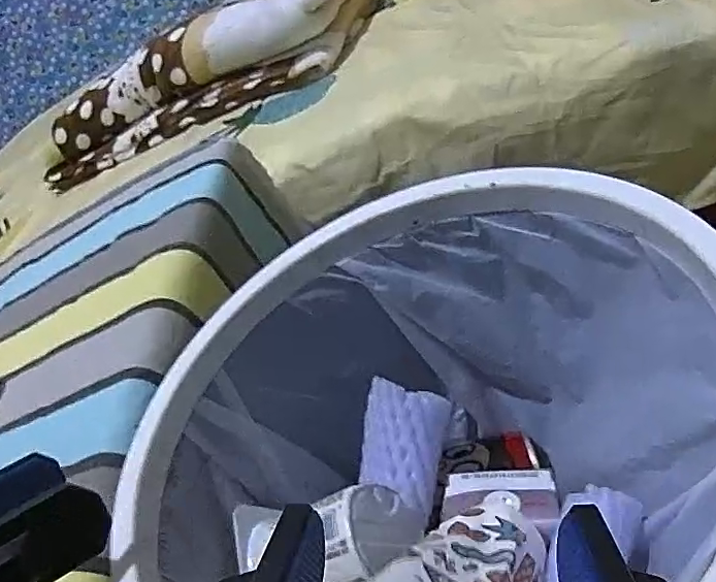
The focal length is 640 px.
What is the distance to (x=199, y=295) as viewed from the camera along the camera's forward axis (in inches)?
14.25

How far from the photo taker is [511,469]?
0.967ft

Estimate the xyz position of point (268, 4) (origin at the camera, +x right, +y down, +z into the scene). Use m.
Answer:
(-0.112, -0.343, 0.704)

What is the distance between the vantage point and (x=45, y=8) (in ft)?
4.372

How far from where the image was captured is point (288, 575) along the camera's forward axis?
0.094 metres

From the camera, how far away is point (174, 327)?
0.333 metres

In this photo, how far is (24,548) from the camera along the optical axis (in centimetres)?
12.1

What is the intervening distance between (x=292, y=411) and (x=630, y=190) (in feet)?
0.606

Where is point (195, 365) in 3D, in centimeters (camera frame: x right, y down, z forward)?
(-7.2, 3.1, 27.3)

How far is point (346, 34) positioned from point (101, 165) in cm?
39.4

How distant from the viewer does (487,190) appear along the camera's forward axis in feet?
0.877

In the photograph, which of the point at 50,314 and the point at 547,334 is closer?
the point at 547,334

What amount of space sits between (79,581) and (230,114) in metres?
0.644

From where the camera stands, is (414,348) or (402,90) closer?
(414,348)

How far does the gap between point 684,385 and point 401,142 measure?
400 mm

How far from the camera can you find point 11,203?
3.472ft

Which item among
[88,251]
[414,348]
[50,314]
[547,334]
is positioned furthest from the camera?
[88,251]

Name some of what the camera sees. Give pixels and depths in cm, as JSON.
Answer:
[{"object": "purple foam sleeve", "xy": [404, 440], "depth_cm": 27.7}]
